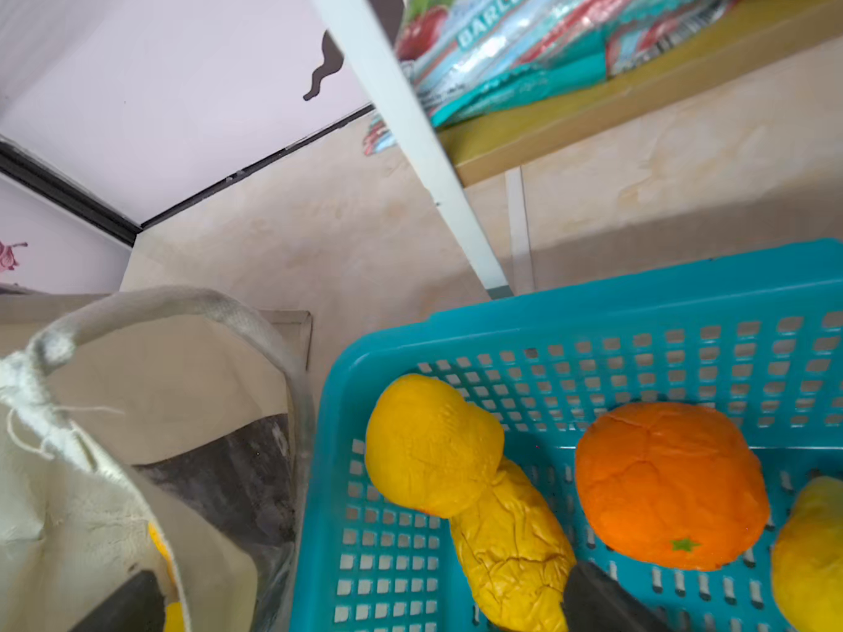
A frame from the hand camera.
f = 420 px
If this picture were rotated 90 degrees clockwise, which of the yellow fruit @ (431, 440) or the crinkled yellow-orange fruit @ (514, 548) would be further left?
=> the crinkled yellow-orange fruit
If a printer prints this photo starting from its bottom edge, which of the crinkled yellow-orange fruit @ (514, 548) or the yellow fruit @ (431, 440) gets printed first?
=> the crinkled yellow-orange fruit
